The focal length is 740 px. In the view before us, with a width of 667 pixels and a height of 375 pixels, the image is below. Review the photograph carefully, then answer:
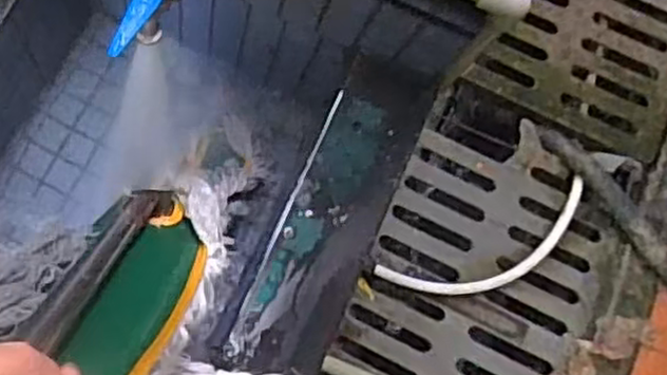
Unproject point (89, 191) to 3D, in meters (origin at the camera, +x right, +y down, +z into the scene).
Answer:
(-0.405, 0.008, 1.178)

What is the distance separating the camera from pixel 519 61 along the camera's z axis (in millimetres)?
1318

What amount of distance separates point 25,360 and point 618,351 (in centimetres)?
109.7

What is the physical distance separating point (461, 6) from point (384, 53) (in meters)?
0.140

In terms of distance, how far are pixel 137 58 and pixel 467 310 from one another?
25.80 inches

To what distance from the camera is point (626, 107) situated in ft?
4.548

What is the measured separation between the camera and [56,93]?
44.70 inches

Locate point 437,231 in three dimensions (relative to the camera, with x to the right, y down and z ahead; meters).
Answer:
(0.152, 0.067, 1.280)

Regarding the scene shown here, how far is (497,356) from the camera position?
4.149 ft

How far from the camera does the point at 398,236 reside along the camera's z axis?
1.264 meters

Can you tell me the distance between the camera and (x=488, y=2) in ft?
2.595

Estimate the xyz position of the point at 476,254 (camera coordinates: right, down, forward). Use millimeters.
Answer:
(210, 101, 1280)

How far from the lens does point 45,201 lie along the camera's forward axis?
1146 millimetres

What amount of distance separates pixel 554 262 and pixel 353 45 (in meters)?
0.554

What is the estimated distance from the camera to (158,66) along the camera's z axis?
1.173 meters

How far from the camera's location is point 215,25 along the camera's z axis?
3.449 feet
